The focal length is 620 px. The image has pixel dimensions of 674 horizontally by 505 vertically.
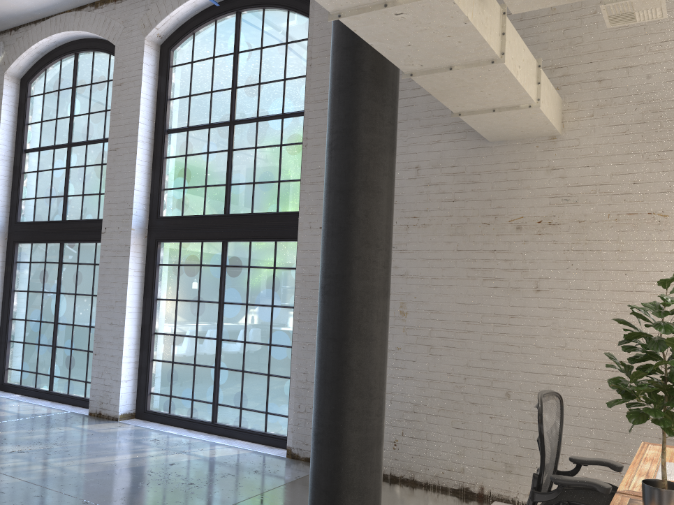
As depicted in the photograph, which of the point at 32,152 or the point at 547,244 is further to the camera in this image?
the point at 32,152

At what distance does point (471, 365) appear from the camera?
527cm

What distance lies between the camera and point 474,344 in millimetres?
5272

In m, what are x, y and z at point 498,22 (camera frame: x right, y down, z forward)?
(0.91, -1.30, 3.52)

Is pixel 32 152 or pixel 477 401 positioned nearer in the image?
pixel 477 401

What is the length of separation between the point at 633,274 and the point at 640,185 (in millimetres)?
677

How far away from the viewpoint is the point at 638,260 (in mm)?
4692

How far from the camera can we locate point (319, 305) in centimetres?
450

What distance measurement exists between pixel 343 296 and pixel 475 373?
5.31ft

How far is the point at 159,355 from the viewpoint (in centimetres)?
759

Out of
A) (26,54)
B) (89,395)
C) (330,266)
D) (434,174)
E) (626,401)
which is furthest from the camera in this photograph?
(26,54)

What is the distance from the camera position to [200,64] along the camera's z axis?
25.2 feet

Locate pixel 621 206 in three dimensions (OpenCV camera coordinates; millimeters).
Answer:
(2186, -354, 4790)

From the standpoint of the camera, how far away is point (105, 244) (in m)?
7.80

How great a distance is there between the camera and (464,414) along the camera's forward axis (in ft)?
17.3

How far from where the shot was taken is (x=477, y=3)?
3.19 meters

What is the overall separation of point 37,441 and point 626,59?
6461 millimetres

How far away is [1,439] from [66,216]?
3506mm

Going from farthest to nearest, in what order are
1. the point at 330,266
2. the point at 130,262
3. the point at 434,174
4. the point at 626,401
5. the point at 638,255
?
the point at 130,262 > the point at 434,174 > the point at 638,255 > the point at 330,266 > the point at 626,401

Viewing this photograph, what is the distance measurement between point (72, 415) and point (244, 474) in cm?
322

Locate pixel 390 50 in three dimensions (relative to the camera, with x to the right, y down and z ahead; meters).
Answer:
(0.30, -1.14, 3.51)

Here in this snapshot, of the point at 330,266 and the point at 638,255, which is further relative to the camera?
the point at 638,255

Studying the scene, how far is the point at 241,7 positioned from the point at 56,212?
13.2 feet
